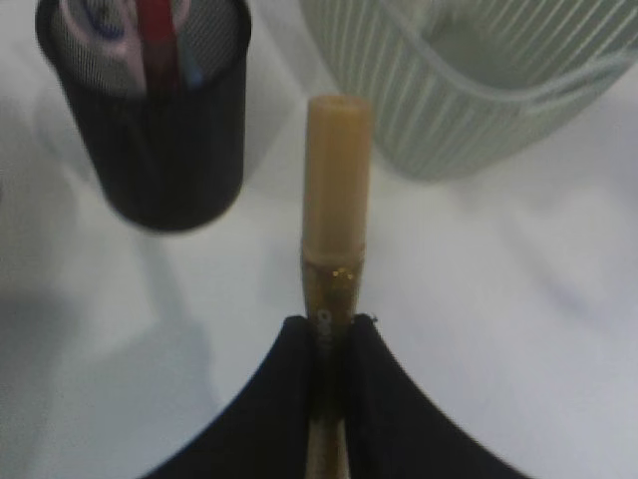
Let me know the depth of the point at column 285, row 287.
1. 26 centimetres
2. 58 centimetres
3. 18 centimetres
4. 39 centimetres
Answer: 1. 26 centimetres
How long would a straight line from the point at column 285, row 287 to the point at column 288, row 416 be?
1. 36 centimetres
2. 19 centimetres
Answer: 2. 19 centimetres
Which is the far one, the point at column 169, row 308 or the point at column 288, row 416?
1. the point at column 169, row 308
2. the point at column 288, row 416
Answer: 1. the point at column 169, row 308
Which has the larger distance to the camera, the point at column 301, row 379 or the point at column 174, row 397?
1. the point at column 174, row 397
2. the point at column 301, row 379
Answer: 1. the point at column 174, row 397
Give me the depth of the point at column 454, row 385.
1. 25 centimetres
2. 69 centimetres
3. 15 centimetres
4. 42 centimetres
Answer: 1. 25 centimetres
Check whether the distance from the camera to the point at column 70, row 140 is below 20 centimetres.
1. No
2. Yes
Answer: 1. No
